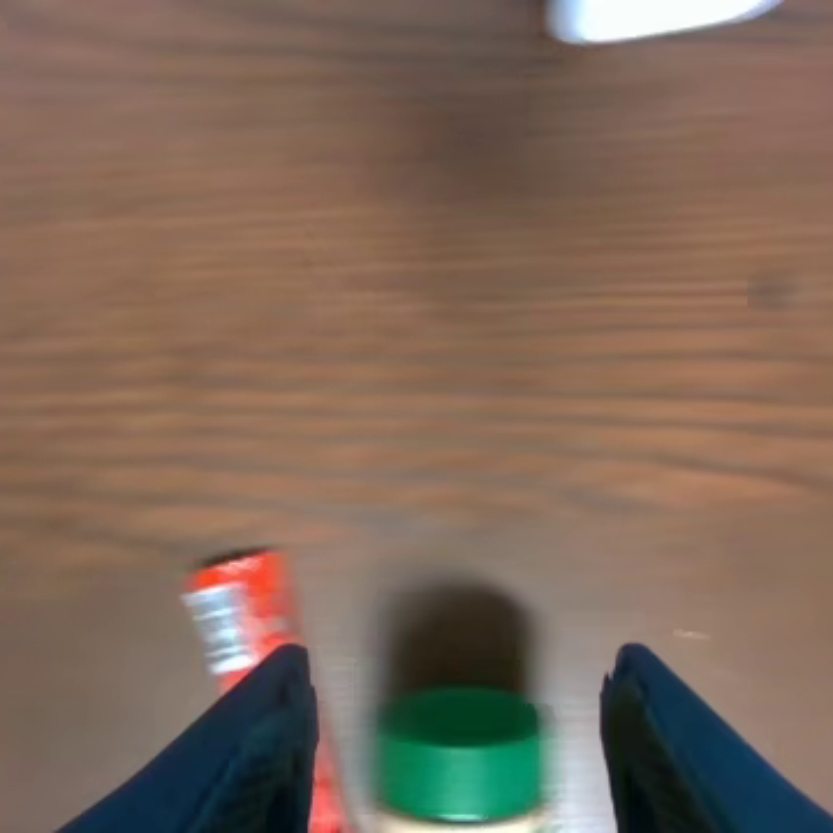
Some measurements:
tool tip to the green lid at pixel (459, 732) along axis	4.3 inches
